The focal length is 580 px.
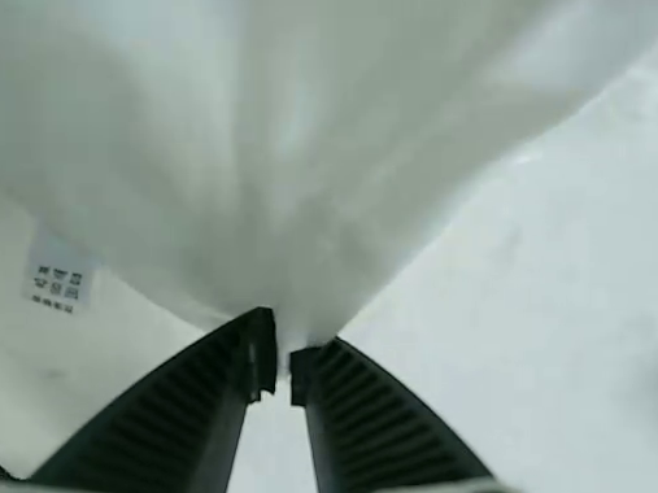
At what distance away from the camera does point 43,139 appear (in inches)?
5.87

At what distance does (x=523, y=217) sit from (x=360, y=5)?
0.067 meters

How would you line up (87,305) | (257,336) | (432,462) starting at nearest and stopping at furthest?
(432,462) < (257,336) < (87,305)

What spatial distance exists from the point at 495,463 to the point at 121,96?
17.9 cm

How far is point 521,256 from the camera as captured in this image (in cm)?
15.9

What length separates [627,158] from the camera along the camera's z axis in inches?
5.48

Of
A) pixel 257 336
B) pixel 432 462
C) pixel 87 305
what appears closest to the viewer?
pixel 432 462

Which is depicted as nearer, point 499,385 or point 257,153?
point 257,153

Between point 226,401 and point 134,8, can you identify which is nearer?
point 226,401

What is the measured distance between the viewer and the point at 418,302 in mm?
173

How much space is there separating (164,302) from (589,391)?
13.6 cm

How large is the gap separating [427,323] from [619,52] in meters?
0.089

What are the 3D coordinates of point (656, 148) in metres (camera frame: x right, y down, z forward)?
(0.075, -0.022, 0.137)

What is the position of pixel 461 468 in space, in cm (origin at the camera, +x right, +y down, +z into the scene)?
(2.0, 3.3, 8.7)

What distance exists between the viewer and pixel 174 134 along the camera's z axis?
0.144 m

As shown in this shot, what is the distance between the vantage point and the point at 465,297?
17.0cm

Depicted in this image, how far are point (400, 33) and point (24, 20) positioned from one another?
0.279 ft

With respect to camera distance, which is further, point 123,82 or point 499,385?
point 499,385

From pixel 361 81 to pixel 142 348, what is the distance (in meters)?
0.121

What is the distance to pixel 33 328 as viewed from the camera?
0.199 metres

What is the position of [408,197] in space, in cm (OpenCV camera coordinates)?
(2.0, -1.2, 14.6)

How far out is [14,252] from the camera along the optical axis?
6.99 inches

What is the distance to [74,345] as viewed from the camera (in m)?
0.202
